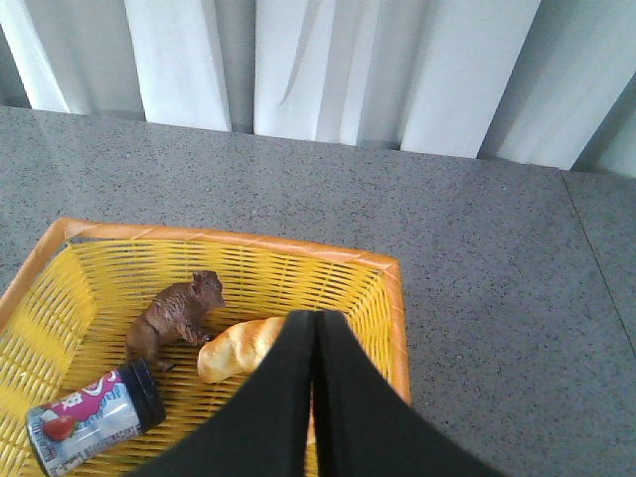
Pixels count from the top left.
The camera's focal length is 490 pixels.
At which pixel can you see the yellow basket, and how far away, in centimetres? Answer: (228,238), 40.9 cm
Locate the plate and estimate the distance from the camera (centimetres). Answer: There isn't a plate in this view.
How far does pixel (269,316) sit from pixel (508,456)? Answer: Approximately 21.9 cm
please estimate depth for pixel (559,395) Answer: Approximately 42.2 cm
